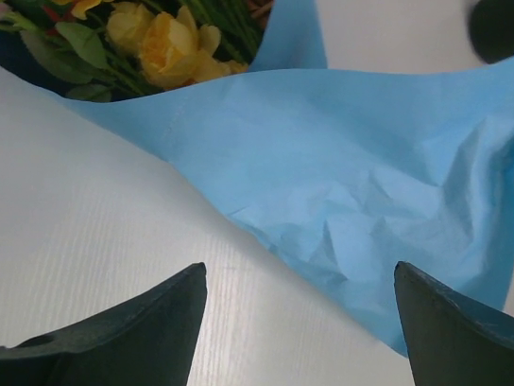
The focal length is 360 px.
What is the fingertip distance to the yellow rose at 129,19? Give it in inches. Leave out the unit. 8.3
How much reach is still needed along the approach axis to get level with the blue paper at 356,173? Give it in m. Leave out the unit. 0.102
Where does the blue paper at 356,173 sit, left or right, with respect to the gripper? right
